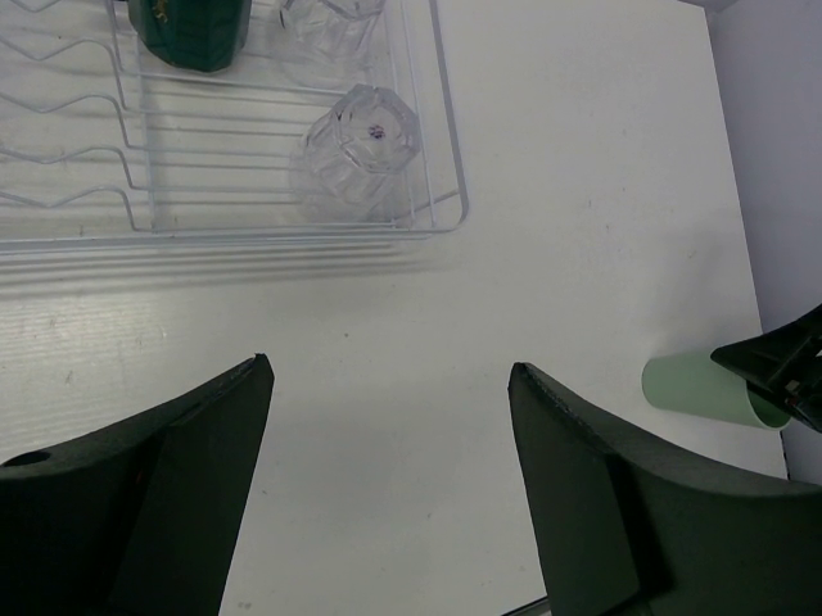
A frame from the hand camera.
Cropping away the half of the image with the mug, which half would be kept, left or right?
Answer:
right
Is a leftward sweep from the image centre the one that risks meeting the mug?
Answer:
yes
